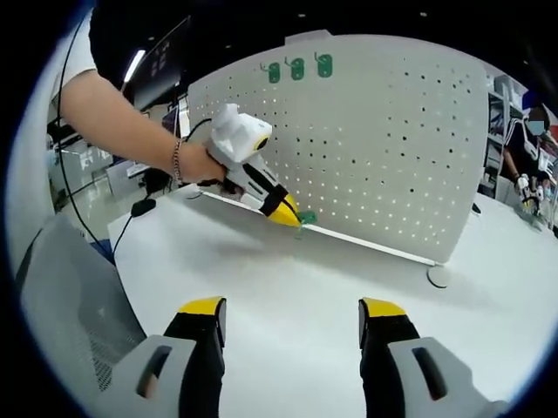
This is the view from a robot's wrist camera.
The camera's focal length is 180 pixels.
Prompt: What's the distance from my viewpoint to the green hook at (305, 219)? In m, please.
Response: 0.281 m

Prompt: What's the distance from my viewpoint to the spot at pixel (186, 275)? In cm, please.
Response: 26.1 cm

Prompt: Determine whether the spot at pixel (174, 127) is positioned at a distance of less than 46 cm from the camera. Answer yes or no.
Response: no

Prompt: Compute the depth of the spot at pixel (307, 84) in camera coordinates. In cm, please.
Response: 25.7 cm

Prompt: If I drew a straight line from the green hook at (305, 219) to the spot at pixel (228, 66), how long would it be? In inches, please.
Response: 15.5 in

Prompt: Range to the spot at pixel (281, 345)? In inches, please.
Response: 6.8 in

